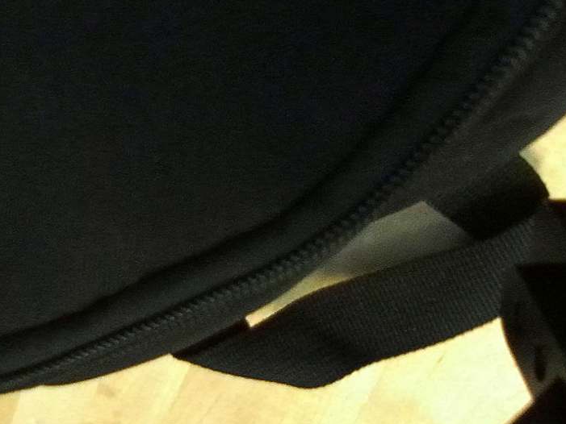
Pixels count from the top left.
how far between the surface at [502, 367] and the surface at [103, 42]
Best guess: 6.1 inches.

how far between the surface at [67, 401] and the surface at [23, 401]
Best guess: 0.8 inches.

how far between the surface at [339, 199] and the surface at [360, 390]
Best guess: 5.5 inches.

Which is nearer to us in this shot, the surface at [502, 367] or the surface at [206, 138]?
The surface at [206, 138], I think.

